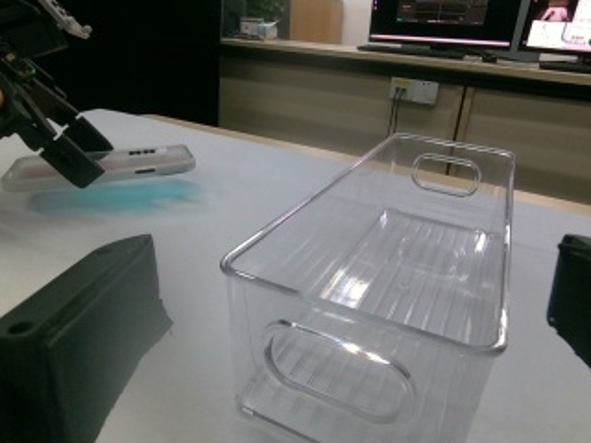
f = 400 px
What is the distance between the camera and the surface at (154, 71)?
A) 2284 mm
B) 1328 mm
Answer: B)
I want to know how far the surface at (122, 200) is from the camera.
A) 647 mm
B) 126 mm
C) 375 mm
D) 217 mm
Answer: C)
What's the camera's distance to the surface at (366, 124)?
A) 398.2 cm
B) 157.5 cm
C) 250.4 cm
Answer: B)
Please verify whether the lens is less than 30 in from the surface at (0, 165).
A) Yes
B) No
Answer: A)
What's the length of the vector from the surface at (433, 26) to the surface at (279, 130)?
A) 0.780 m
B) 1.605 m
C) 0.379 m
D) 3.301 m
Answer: A)
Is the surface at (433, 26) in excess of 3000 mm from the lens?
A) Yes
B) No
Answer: B)
